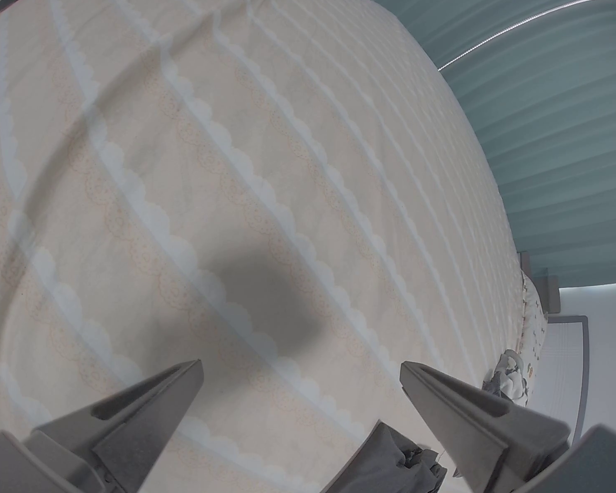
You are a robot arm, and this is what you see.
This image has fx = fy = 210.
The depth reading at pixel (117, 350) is 9.3 cm.
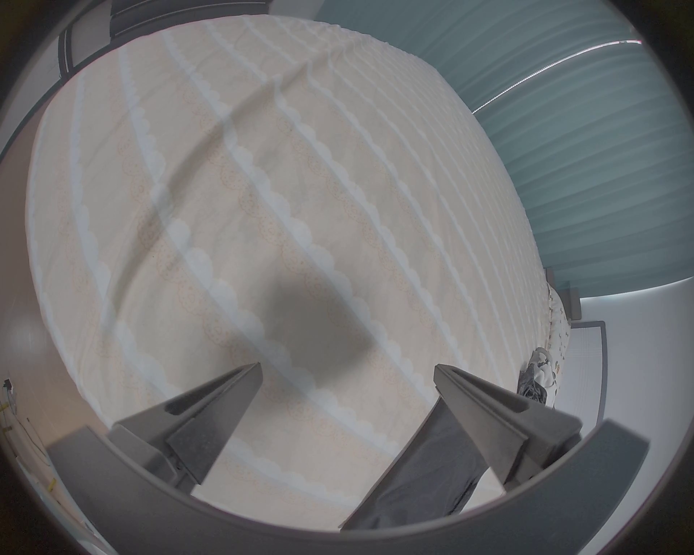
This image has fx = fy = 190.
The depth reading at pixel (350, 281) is 16.7 cm.
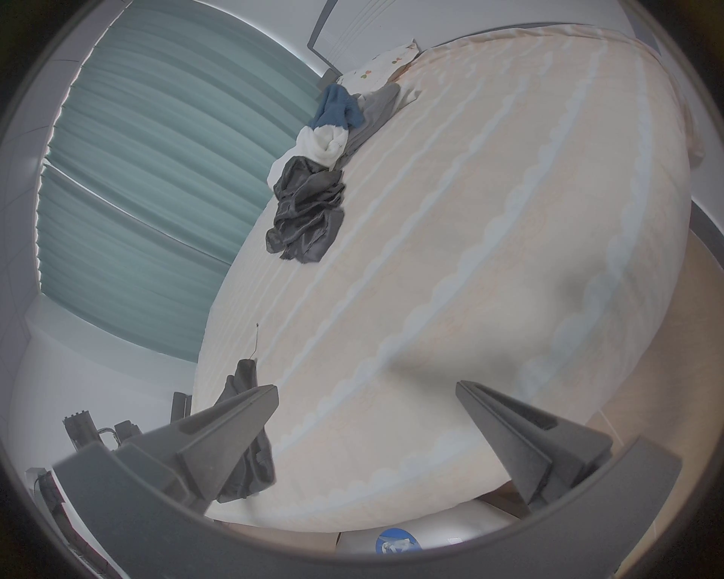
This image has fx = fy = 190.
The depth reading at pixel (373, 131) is 35.5 cm.
